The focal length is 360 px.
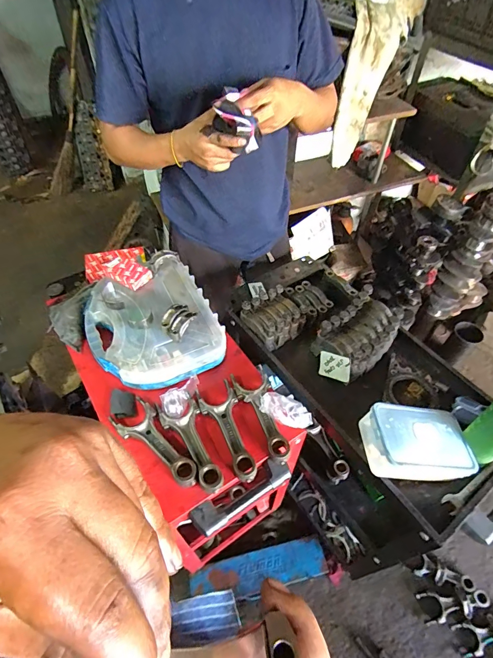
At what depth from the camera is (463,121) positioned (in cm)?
154.5

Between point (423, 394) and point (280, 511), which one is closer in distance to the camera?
point (423, 394)

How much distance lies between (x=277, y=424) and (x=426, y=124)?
1682mm

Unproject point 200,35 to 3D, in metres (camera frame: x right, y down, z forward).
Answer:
(-0.091, -0.588, 0.723)

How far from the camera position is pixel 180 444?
2.312 feet

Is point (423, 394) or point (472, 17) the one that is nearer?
point (423, 394)

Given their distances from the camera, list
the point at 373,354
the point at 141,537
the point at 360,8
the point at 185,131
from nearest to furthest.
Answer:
the point at 141,537 < the point at 185,131 < the point at 373,354 < the point at 360,8

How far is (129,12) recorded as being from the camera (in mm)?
690

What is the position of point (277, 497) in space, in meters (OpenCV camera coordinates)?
(0.094, 0.503, 1.079)

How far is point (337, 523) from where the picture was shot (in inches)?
46.35

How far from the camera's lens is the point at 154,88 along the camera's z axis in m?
0.790

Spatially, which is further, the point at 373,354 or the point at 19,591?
the point at 373,354

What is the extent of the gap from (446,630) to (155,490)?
1.035 meters

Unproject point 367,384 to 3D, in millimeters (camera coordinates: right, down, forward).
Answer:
(287, 131, 857)

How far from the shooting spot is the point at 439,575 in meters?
1.134

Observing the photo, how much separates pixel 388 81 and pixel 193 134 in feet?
3.208

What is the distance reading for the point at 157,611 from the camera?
0.135m

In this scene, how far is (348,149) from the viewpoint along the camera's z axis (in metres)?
1.270

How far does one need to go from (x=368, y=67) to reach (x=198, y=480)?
1271mm

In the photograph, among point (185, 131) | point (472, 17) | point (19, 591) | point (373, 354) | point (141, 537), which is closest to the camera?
point (19, 591)

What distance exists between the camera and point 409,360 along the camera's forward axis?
0.902 m

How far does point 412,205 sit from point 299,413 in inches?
69.77

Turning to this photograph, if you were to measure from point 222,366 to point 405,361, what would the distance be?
18.10 inches
